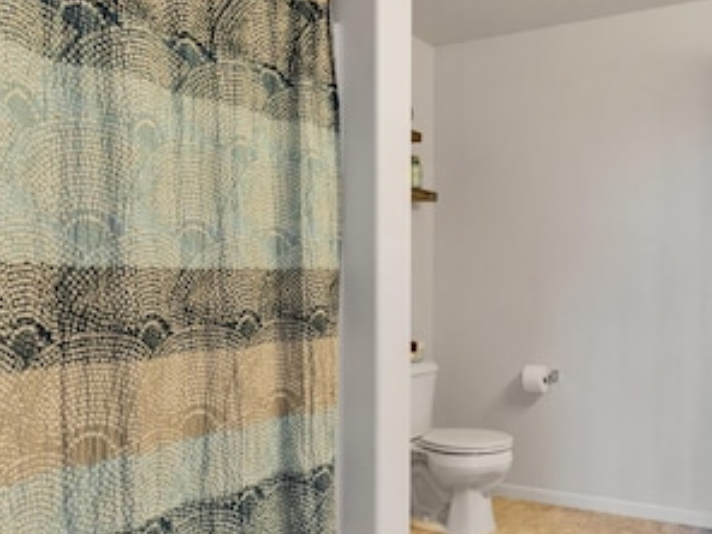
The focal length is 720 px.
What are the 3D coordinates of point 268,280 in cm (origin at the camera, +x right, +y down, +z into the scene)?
(-19, 3, 173)

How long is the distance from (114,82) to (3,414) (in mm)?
607

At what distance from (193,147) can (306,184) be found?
306 mm

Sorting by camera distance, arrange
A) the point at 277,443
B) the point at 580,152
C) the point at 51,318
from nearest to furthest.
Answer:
1. the point at 51,318
2. the point at 277,443
3. the point at 580,152

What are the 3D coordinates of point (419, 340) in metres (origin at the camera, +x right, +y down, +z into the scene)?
(0.34, 0.37, 3.66)

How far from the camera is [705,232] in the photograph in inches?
114

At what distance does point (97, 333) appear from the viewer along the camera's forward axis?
1401 mm

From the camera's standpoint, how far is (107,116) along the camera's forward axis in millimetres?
1434

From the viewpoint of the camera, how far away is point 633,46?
10.2 feet

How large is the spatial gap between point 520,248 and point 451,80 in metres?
0.95

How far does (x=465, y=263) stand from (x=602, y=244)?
2.40 ft

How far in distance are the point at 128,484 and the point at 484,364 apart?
2358 millimetres

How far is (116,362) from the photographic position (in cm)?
143

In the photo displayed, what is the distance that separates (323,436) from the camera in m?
1.84

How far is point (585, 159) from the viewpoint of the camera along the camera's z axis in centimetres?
325

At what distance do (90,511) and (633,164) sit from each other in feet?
8.45

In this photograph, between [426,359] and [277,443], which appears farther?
[426,359]

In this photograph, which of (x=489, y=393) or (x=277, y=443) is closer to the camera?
(x=277, y=443)

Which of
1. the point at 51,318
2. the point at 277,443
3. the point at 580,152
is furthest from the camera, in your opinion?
the point at 580,152

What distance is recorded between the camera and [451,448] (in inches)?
114

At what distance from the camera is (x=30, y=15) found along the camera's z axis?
132cm

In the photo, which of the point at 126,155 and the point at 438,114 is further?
the point at 438,114

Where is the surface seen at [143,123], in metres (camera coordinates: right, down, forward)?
(-0.39, -0.27, 1.49)
